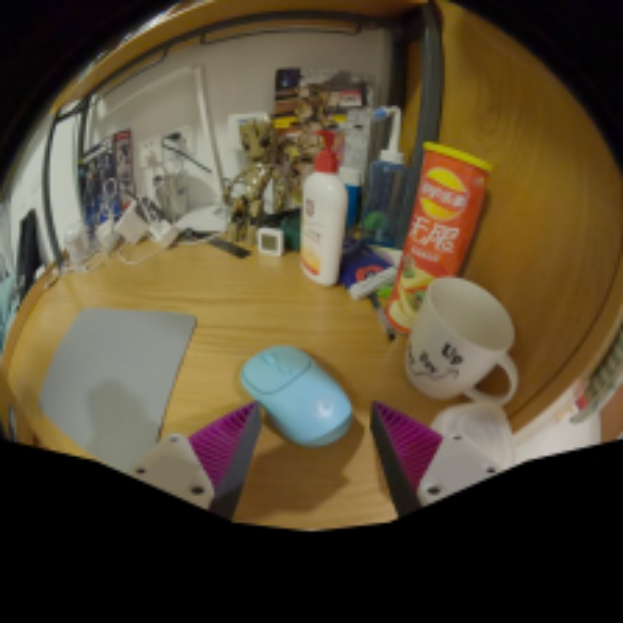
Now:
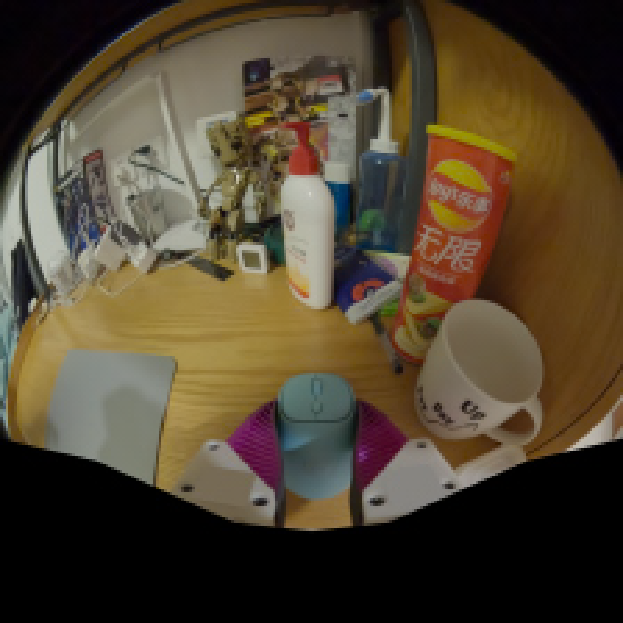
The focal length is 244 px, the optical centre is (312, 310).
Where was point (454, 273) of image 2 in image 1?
[438, 253]
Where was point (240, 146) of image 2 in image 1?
[268, 143]
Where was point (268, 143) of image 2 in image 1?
[291, 144]
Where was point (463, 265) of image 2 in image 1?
[444, 247]
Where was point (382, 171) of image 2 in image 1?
[388, 177]
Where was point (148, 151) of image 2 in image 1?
[178, 138]
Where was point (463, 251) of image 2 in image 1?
[444, 236]
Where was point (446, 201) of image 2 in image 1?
[433, 198]
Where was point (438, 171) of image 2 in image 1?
[428, 175]
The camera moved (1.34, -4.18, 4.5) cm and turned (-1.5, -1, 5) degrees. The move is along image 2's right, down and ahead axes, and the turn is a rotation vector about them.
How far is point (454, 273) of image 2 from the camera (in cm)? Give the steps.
In image 1: (438, 253)
Lens distortion: too large to triangulate
Depth by eye ≈ 15.2 cm
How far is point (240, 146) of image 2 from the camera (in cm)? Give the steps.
In image 1: (268, 143)
Lens distortion: too large to triangulate
Depth by eye ≈ 30.5 cm
